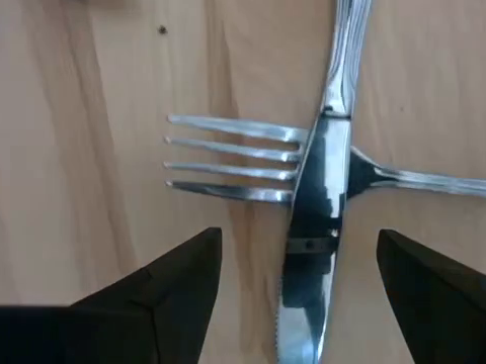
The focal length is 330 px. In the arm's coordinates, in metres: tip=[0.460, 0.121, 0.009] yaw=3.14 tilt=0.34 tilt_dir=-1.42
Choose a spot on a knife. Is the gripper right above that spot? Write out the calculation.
Knife: at (312, 211)
Spot straight below the gripper: (302, 235)
Gap right in the picture ≈ 0.004 m
Gap up in the picture ≈ 0.009 m
Picture right, in the arm's axes = (cos(yaw), sin(yaw)) = (cos(3.14), sin(3.14)) = (-1.000, 0.002)
Picture up, in the arm's axes = (-sin(yaw), cos(yaw)) = (-0.002, -1.000)
Move = gap right · picture right + gap up · picture up = 0.004 · (-1.000, 0.002) + 0.009 · (-0.002, -1.000) = (-0.004, -0.009) m
New position = tip + move = (0.460, 0.121) + (-0.004, -0.009) = (0.456, 0.112) m
Distance to move = √((-0.004)² + (-0.009)²) = 0.010 m
Lined up (within 0.02 m)? 0.010 < 0.02, so yes
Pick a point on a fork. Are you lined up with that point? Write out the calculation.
Fork: at (284, 132)
Spot straight below the gripper: (302, 235)
Gap right in the picture ≈ -0.006 m
Gap up in the picture ≈ 0.037 m
Picture right, in the arm's axes = (cos(yaw), sin(yaw)) = (cos(3.14), sin(3.14)) = (-1.000, 0.002)
Picture up, in the arm's axes = (-sin(yaw), cos(yaw)) = (-0.002, -1.000)
Move = gap right · picture right + gap up · picture up = -0.006 · (-1.000, 0.002) + 0.037 · (-0.002, -1.000) = (0.006, -0.037) m
New position = tip + move = (0.460, 0.121) + (0.006, -0.037) = (0.466, 0.084) m
Distance to move = √(0.006² + (-0.037)²) = 0.037 m
Lined up (within 0.02 m)? 0.037 ≥ 0.02, so no
